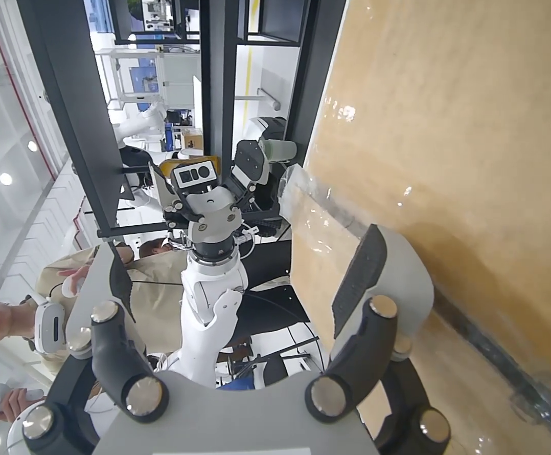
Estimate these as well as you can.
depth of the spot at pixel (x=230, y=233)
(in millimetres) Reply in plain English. Seen from the camera, the spot at pixel (x=230, y=233) lies at a depth of 324 millimetres.
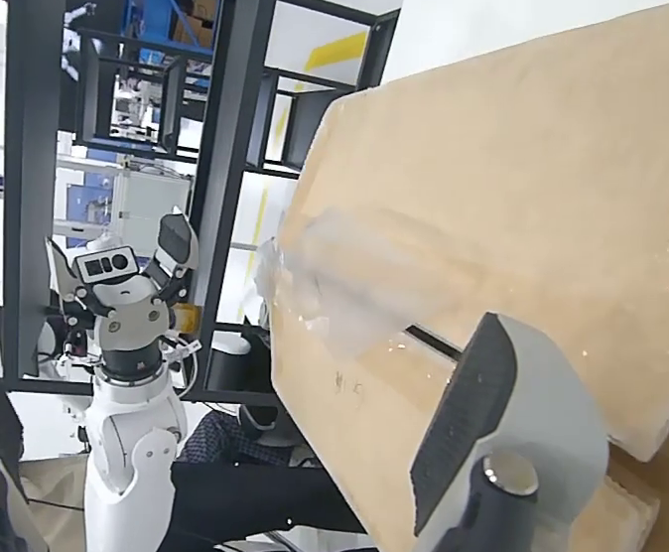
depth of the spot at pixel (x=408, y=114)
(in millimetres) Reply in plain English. Seen from the camera, the spot at pixel (x=408, y=114) lies at a depth of 273 millimetres.
